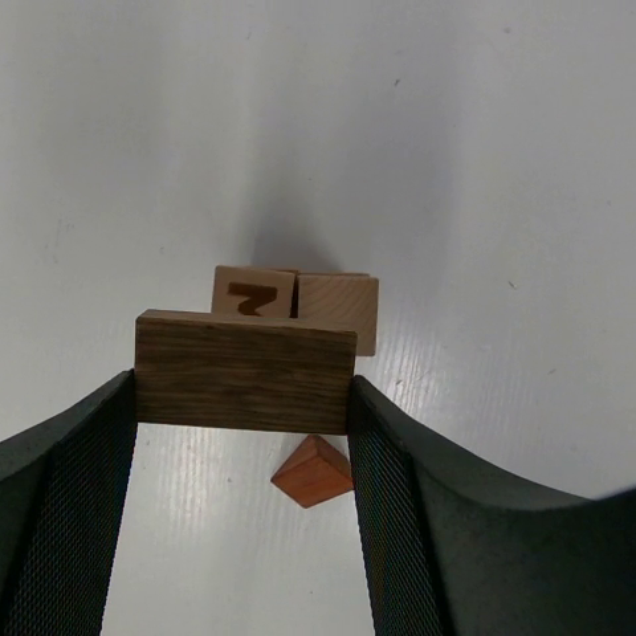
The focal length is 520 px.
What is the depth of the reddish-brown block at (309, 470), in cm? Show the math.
Actual size ≈ 3.4 cm
Edge pixels: (291, 454), (337, 495)
Apparent size = √((337 − 291)² + (495 − 454)²) = 62 px
Depth = focal length × actual size ÷ apparent size = 520 × 3.4 ÷ 62 = 28.5 cm
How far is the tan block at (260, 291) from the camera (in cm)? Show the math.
Actual size ≈ 3.0 cm
Edge pixels: (213, 289), (293, 294)
Apparent size = √((293 − 213)² + (294 − 289)²) = 80 px
Depth = focal length × actual size ÷ apparent size = 520 × 3.0 ÷ 80 = 19.5 cm
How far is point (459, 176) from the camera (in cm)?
30.2
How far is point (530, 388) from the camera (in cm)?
31.4
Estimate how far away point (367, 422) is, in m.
0.115
